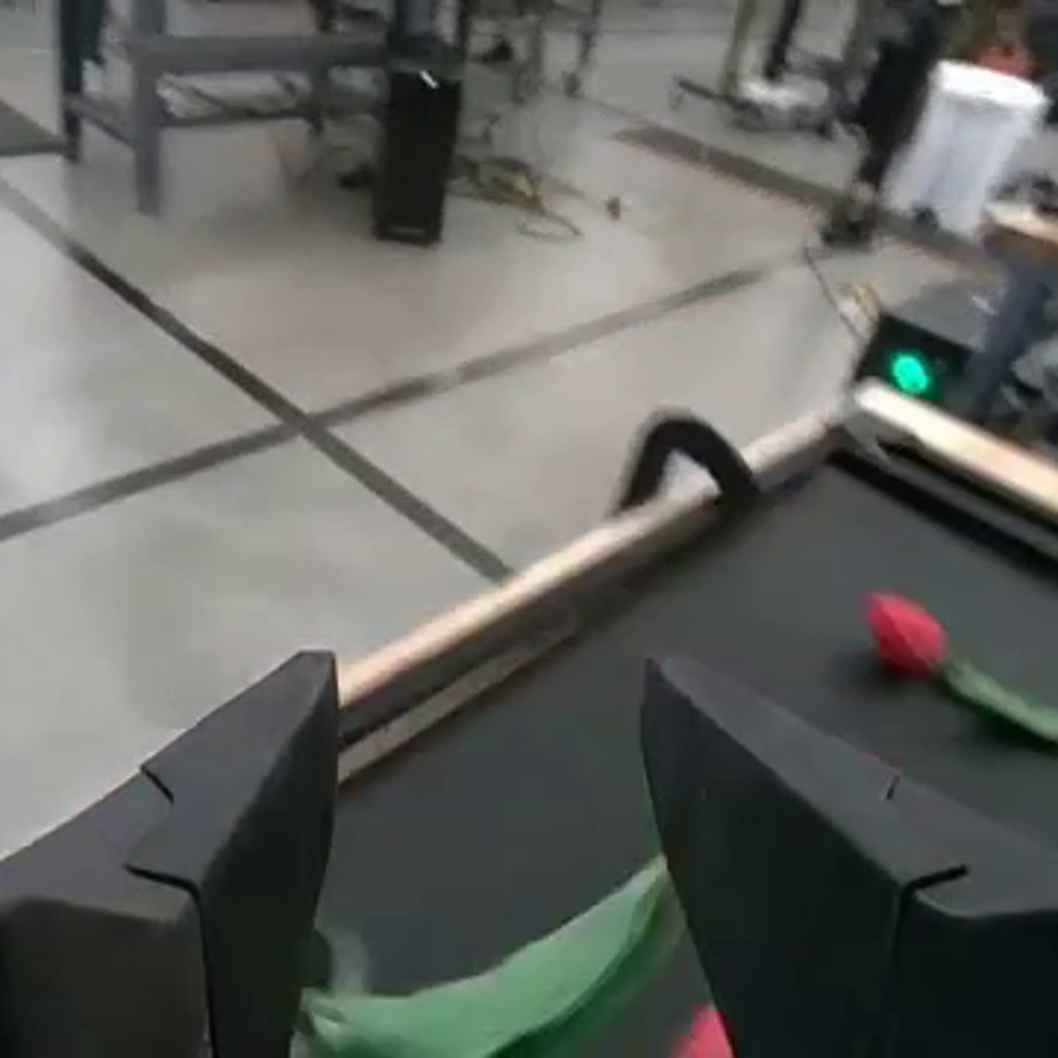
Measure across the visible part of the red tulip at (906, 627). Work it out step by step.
Real size ≈ 4.5 cm
Endpoints: (906, 601), (906, 674)
Size in pixels = 674 - 601 = 73 px
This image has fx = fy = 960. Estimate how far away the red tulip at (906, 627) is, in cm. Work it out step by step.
Depth = focal length * real size / size in pixels = 960 * 4.5 / 73 = 59.2 cm
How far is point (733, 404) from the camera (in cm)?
287.7
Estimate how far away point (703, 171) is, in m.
4.774
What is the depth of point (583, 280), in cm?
350.9
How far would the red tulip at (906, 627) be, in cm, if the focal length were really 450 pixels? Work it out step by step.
Depth = focal length * real size / size in pixels = 450 * 4.5 / 73 = 27.7 cm
